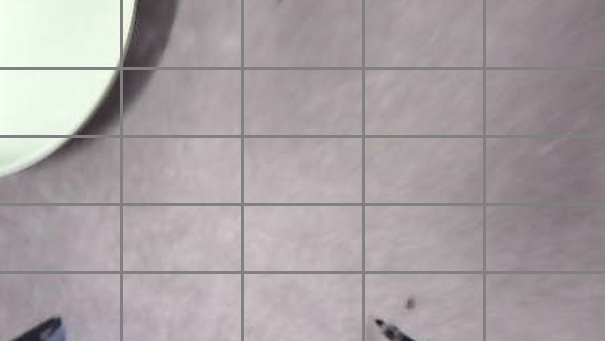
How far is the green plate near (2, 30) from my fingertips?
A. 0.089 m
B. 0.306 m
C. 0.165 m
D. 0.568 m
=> B
